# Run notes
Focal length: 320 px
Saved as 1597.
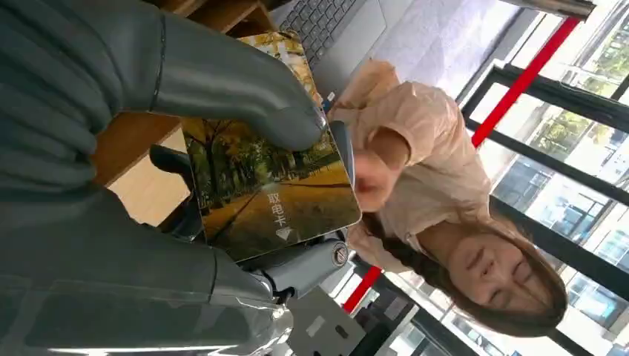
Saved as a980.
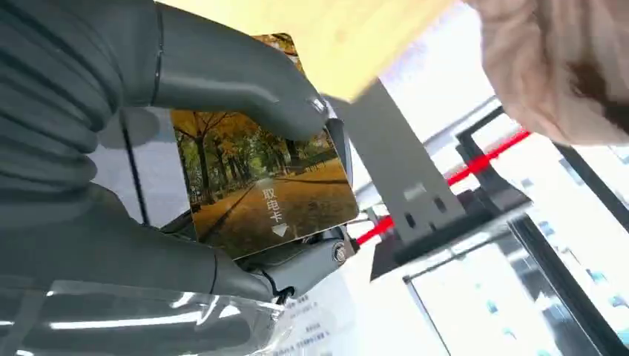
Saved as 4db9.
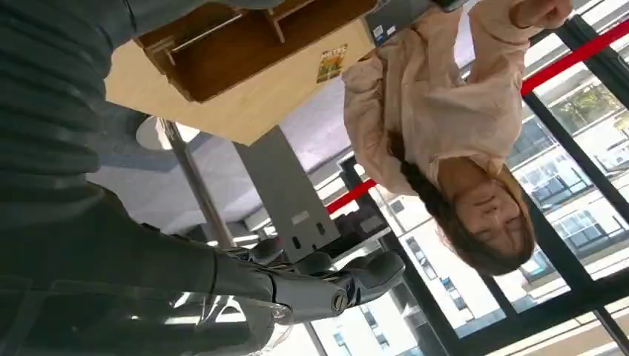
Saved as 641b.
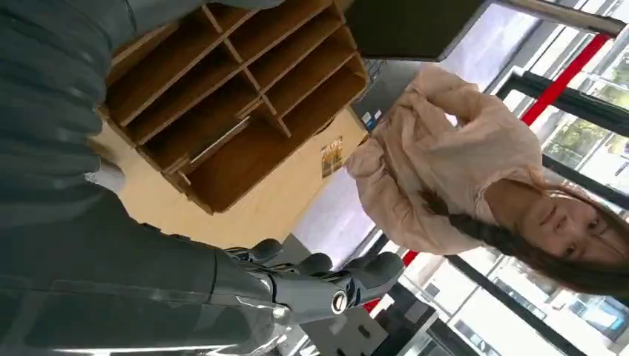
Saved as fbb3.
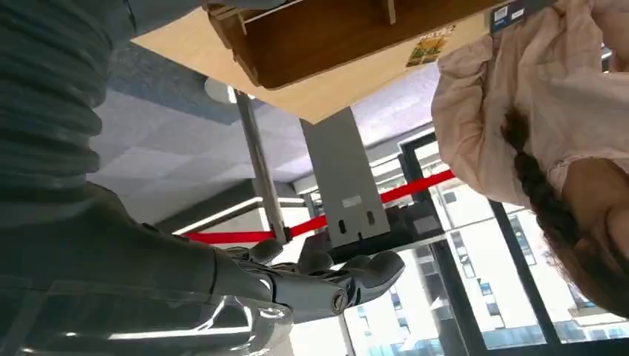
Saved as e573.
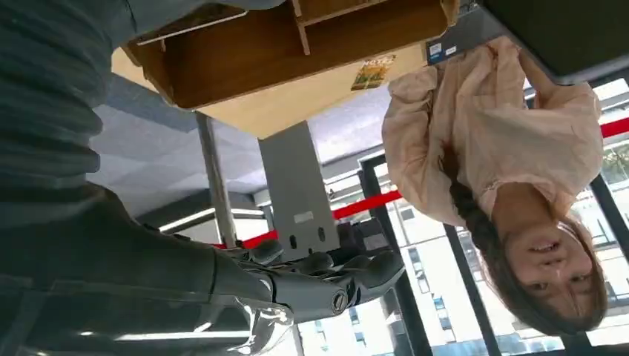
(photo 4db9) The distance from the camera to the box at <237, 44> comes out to 1.0 ft.
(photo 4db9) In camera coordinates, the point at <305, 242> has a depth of 4.0 ft.
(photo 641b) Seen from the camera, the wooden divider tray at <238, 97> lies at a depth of 0.9 ft.
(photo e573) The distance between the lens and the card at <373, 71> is 1.7 ft.
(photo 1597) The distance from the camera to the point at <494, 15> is 8.9 ft.
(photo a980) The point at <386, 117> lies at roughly 4.1 ft from the camera.
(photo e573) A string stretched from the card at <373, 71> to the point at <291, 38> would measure 1.0 ft.
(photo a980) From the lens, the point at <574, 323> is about 9.3 ft away.
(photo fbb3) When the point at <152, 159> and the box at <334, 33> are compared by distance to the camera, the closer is the box at <334, 33>.
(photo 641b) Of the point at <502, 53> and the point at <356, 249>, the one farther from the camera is the point at <356, 249>.
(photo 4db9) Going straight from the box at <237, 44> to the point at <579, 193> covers 12.7 ft.
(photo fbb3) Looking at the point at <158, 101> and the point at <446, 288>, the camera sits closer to the point at <158, 101>.
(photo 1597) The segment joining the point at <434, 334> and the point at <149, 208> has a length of 11.2 ft.
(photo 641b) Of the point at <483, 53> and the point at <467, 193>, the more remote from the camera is the point at <483, 53>.
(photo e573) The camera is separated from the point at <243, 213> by 12.2 ft.
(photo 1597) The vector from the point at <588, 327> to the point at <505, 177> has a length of 5.0 ft.
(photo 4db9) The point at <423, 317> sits 11.4 ft from the camera.
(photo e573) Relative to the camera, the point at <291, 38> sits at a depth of 0.7 ft.
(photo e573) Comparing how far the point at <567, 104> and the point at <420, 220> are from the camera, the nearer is the point at <567, 104>.
